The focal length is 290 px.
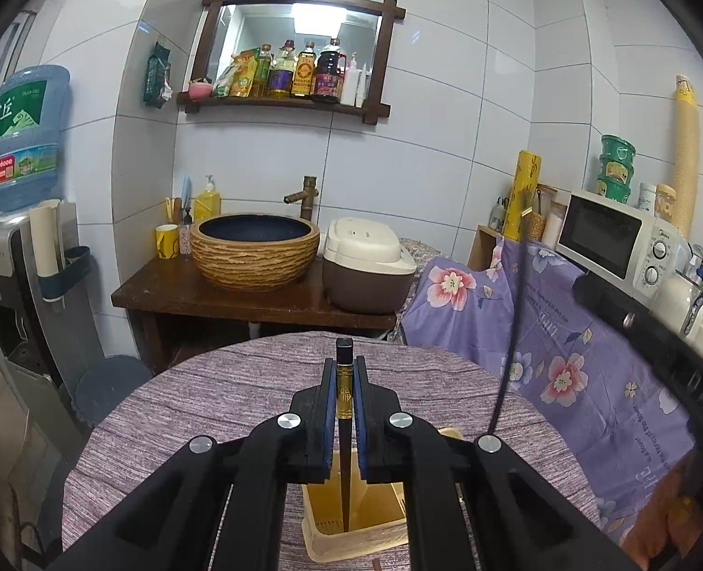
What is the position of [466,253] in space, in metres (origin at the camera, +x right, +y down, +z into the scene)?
(0.526, -0.147, 1.227)

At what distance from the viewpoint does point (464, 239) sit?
1197 mm

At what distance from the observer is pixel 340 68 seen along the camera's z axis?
0.74m

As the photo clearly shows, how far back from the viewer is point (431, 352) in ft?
1.90

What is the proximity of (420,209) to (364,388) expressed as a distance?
110.8cm

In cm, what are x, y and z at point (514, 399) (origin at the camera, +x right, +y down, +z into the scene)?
(31.7, 21.8, 45.4)

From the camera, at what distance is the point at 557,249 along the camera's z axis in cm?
81.6

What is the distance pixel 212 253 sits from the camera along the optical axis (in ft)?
2.08

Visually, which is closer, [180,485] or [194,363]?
[180,485]

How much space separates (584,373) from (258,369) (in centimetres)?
77.7

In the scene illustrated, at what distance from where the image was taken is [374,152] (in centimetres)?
98.9

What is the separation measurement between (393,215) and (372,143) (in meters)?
0.30

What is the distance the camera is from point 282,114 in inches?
34.53

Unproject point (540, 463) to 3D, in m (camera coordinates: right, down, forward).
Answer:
(0.311, 0.287, 0.321)

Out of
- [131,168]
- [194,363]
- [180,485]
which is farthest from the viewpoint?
[131,168]

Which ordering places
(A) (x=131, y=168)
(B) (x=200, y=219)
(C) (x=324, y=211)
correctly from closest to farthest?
(A) (x=131, y=168), (B) (x=200, y=219), (C) (x=324, y=211)

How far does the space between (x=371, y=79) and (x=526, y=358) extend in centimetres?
109.6

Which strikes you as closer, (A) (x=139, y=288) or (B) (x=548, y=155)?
(A) (x=139, y=288)

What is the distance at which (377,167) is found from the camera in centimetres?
101.5

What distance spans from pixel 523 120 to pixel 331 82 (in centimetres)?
89.5

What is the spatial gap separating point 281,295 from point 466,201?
2.863 ft

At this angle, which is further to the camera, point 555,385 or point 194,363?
point 555,385

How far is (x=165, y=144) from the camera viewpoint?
2.518 feet
